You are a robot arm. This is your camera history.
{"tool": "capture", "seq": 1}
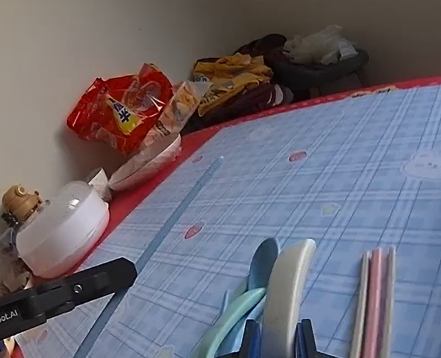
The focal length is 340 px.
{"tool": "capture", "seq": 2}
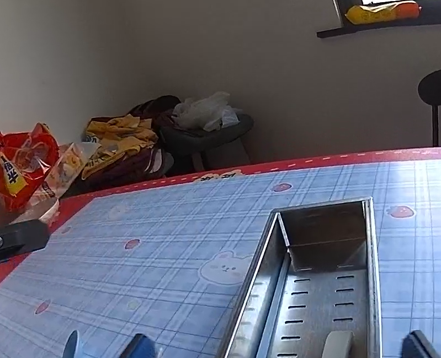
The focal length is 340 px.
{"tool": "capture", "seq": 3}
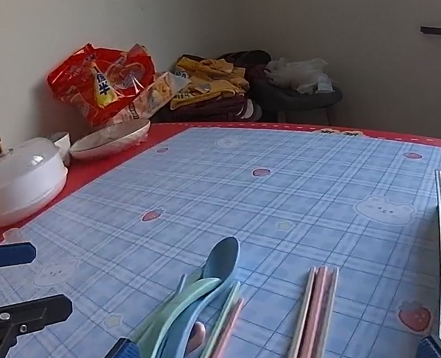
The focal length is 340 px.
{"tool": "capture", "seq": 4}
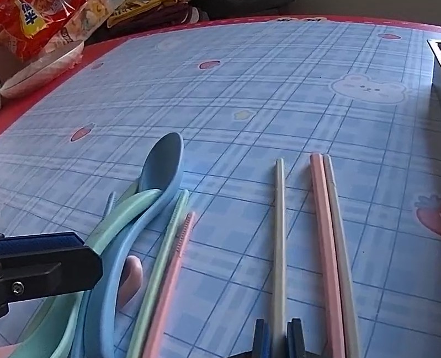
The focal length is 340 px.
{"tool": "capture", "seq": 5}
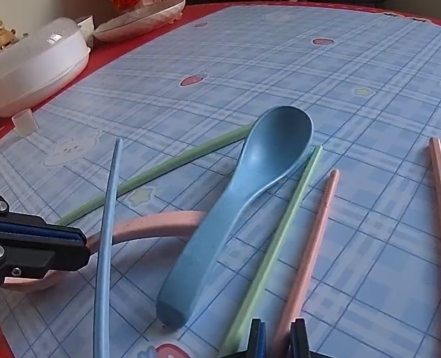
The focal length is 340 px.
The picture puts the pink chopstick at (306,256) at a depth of 6 inches.
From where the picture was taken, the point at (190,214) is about 7 inches away.
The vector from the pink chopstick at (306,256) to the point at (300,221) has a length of 1 inch.
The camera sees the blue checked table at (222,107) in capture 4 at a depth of 11 inches.
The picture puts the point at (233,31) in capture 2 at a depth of 48 inches.
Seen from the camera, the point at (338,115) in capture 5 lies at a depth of 9 inches.
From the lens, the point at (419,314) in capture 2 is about 8 inches away.
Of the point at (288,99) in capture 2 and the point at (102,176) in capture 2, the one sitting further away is the point at (288,99) in capture 2.
